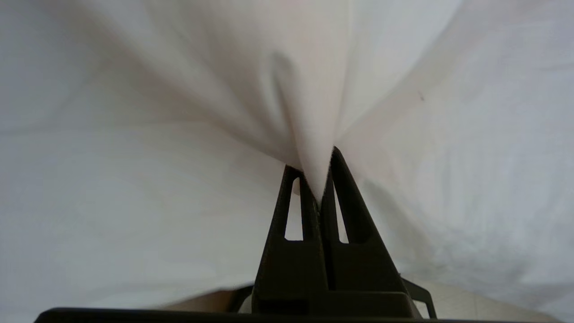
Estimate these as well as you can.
1. Need depth of point (84, 238) from the camera. Use millimetres. Number only.
194
2. I need to know if point (164, 106) is closer than 400 mm to the camera.
Yes.
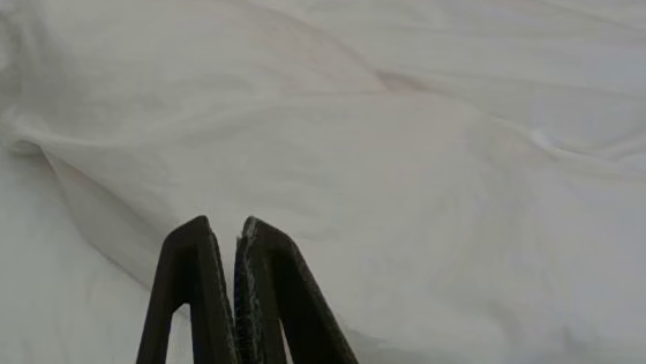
3. Need depth of the duvet at (477, 145) from the camera. Use millimetres. Number only.
466
4. I need to know if point (541, 289) is closer than 240 mm to the camera.
No.
